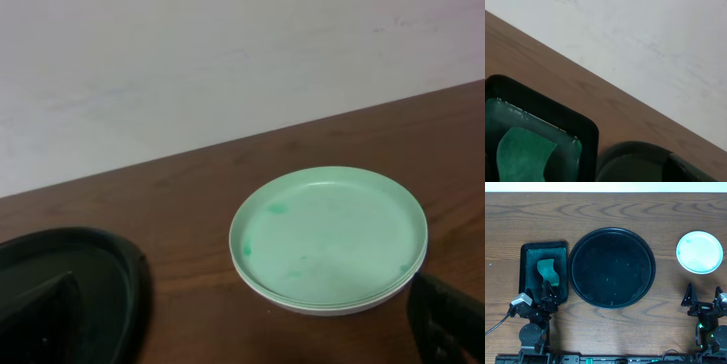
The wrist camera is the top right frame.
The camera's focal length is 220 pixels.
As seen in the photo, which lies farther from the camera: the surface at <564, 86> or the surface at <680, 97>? The more distant is the surface at <680, 97>.
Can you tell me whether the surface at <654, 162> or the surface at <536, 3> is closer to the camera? the surface at <654, 162>
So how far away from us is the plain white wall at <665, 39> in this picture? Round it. The camera is 0.56 m from the plain white wall at <665, 39>.
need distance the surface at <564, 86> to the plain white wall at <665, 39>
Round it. Around 0.27 m.
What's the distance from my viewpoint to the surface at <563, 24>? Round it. Approximately 0.57 m.
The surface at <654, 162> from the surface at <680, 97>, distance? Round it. Straight line: 0.25 m.
